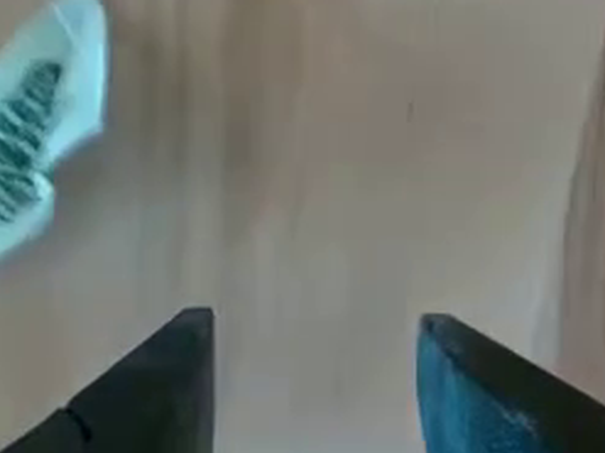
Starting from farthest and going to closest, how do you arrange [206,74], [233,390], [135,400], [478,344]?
[233,390] → [206,74] → [478,344] → [135,400]

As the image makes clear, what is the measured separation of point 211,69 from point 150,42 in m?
0.013

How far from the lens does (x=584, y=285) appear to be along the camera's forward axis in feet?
0.569

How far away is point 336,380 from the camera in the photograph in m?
0.178

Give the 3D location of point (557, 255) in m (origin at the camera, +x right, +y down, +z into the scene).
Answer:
(0.053, 0.006, 0.171)

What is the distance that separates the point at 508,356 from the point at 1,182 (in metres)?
0.106

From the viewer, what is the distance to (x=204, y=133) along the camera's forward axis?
158 mm

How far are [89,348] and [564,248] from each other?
0.104 meters

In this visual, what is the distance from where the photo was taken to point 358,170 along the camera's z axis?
16.2 centimetres

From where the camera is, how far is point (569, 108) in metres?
0.160

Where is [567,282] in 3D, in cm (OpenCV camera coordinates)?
(5.6, 1.2, 17.3)

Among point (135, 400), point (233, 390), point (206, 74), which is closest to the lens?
point (135, 400)

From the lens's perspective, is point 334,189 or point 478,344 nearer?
point 478,344

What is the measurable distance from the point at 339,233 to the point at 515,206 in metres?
0.037

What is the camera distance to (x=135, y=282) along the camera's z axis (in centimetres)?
16.8

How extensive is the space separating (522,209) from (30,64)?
0.103 metres

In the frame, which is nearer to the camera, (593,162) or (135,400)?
(135,400)

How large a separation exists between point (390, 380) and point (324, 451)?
0.024 metres

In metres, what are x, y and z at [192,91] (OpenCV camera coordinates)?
(-0.022, -0.026, 0.155)

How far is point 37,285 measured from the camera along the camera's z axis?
16.7 centimetres

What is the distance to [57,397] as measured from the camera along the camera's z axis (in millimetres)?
176

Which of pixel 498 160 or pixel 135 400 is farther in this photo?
pixel 498 160

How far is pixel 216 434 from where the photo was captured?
0.182 metres
